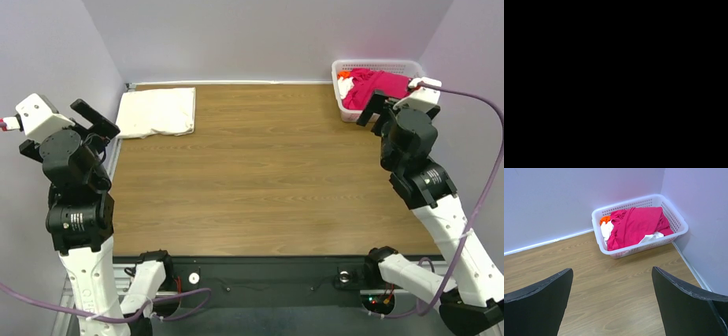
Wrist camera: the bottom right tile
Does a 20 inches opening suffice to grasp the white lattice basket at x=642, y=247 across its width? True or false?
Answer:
true
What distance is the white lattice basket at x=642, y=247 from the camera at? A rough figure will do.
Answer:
It's about 21 inches away.
